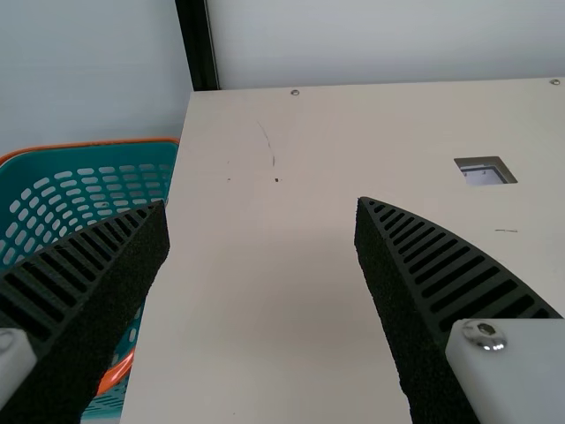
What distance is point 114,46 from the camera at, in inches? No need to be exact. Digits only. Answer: 22
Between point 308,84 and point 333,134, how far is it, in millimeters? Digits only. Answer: 196
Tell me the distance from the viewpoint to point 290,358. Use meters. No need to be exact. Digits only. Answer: 0.28
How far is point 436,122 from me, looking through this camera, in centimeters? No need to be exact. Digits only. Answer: 50
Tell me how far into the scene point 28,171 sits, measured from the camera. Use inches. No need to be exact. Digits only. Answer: 20
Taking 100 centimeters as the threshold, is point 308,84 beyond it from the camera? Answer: No.
